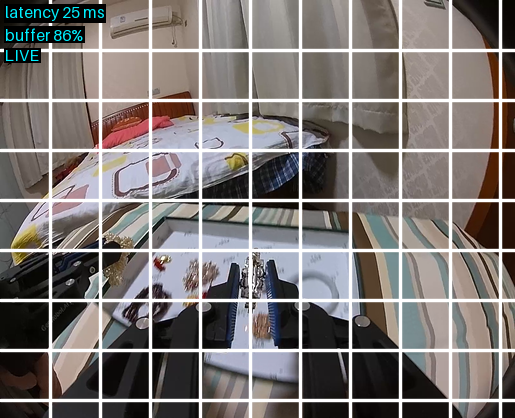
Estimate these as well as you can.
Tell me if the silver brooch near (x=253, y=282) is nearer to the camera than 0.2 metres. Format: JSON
{"answer": true}
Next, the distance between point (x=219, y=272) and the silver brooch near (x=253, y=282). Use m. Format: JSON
{"answer_m": 0.17}
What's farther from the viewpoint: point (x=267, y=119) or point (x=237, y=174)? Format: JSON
{"answer": "point (x=267, y=119)"}
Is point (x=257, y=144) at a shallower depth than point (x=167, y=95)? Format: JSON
{"answer": true}
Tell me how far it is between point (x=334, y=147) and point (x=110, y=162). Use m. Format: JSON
{"answer_m": 1.12}
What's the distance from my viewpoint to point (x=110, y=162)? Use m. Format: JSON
{"answer_m": 0.80}
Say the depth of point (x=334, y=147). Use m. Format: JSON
{"answer_m": 0.82}
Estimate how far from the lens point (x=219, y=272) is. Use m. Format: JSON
{"answer_m": 0.27}
